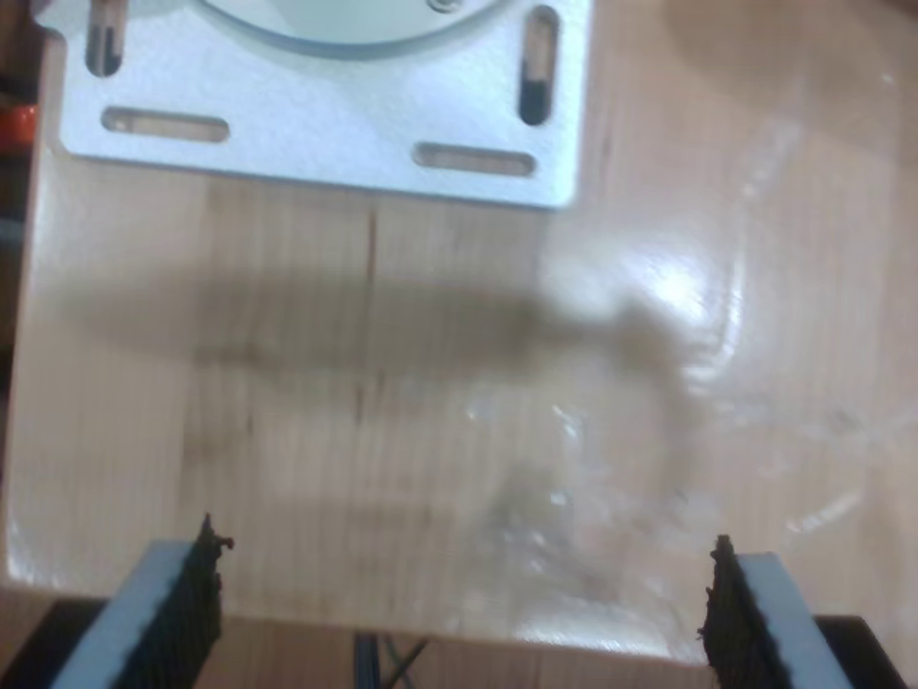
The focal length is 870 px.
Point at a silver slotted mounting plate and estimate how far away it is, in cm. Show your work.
Position in the image: (332, 129)
Edge pixels: (60, 104), (583, 104)
Apparent size = 583 - 60 = 523 px
Physical size ≈ 12.7 cm
Depth = focal length · physical size / apparent size = 870 · 12.7 / 523 = 21.1 cm
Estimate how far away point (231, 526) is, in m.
0.223
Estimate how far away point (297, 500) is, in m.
0.223
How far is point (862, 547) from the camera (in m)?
0.226
